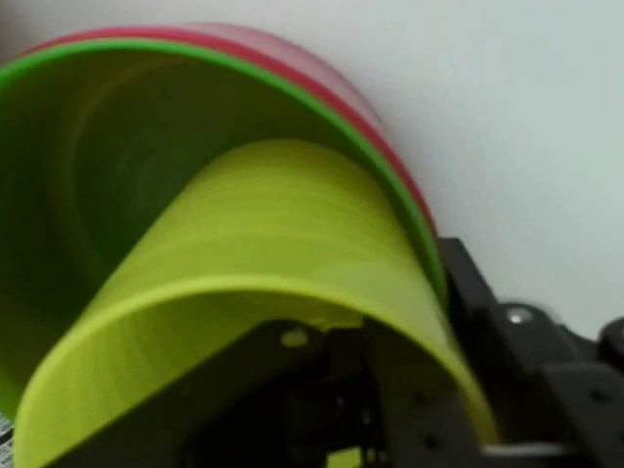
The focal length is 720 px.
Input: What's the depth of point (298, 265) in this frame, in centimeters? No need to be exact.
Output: 11 centimeters
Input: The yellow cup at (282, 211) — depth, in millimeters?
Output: 131 millimeters
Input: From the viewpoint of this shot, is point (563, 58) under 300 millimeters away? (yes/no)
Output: yes
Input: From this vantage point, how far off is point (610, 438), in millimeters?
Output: 91 millimeters
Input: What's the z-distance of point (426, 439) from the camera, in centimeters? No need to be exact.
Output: 9 centimeters
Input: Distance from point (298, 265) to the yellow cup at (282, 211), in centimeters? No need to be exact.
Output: 2 centimeters
